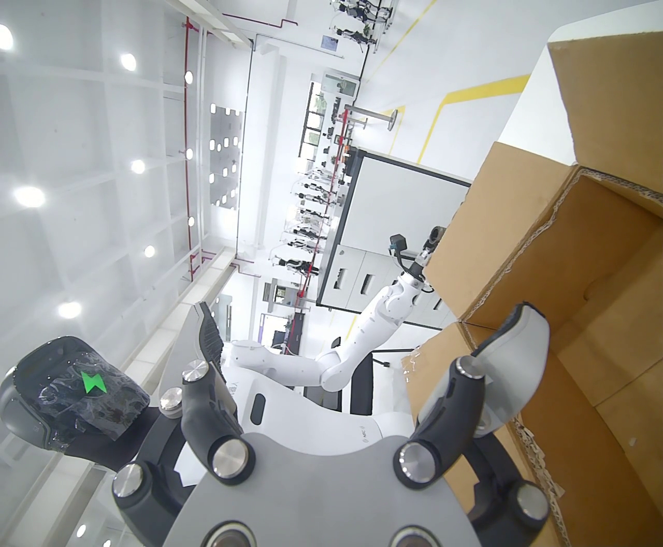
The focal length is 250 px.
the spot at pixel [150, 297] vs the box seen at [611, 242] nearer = the box seen at [611, 242]
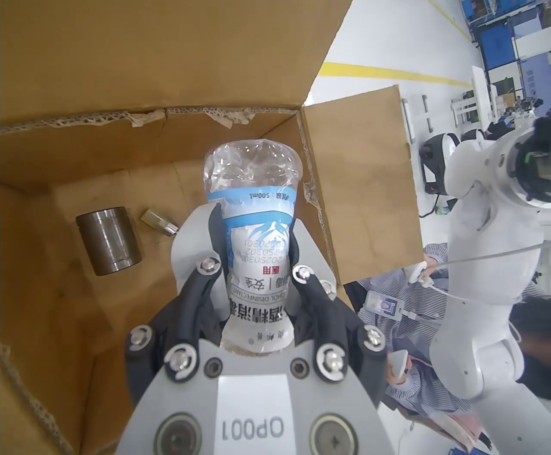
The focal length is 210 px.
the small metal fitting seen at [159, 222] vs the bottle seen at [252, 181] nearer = the bottle
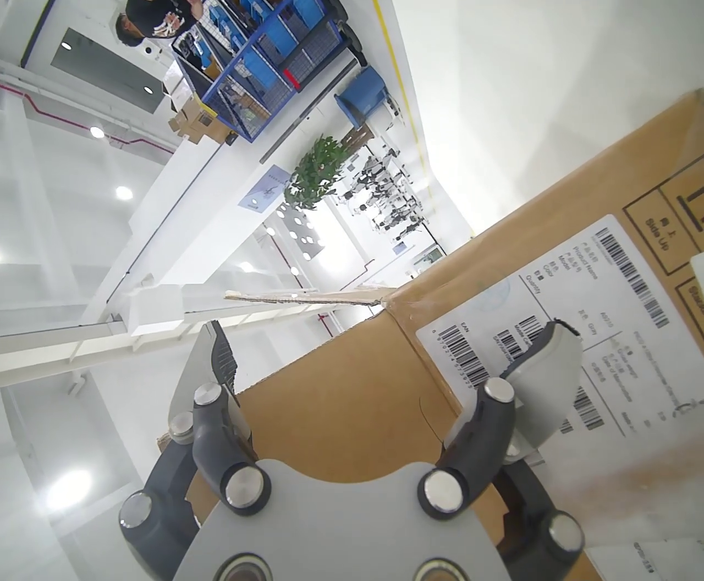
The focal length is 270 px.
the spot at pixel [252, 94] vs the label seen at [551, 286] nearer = the label seen at [551, 286]
